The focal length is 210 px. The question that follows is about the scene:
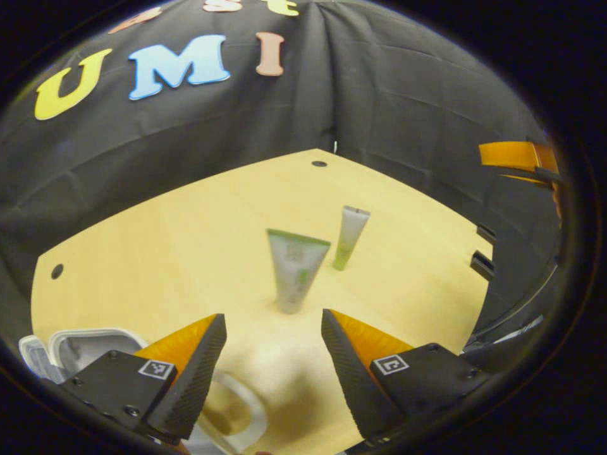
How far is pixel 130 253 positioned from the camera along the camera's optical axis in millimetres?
326

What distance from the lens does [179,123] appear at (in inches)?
22.02

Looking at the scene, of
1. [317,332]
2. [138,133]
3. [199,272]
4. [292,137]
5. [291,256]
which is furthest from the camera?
[292,137]

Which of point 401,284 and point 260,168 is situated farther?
point 260,168

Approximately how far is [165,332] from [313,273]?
251mm

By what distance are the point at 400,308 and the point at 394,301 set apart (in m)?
0.020

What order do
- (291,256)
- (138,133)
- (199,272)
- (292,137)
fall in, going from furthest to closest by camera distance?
(292,137) → (138,133) → (199,272) → (291,256)

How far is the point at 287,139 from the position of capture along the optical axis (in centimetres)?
92.0

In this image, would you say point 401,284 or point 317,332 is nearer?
point 317,332

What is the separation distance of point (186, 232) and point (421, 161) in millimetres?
1081

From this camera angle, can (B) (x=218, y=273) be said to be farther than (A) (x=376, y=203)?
No

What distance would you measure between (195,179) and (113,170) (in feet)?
1.179

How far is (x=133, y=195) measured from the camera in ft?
1.866

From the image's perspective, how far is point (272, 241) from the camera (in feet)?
0.663

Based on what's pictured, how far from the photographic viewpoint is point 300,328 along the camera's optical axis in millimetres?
259

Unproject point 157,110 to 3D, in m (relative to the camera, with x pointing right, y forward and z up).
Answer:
(-0.501, 0.471, 0.501)

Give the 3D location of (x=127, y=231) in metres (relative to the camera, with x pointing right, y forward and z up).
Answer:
(-0.452, 0.378, -0.009)

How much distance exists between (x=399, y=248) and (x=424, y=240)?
0.093 meters

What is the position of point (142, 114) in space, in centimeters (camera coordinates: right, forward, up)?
(-54.9, 43.8, 48.2)

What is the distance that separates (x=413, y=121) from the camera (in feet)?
2.515

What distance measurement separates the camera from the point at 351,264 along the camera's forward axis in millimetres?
364

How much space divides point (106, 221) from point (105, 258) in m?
0.206

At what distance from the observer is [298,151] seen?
99.2 centimetres
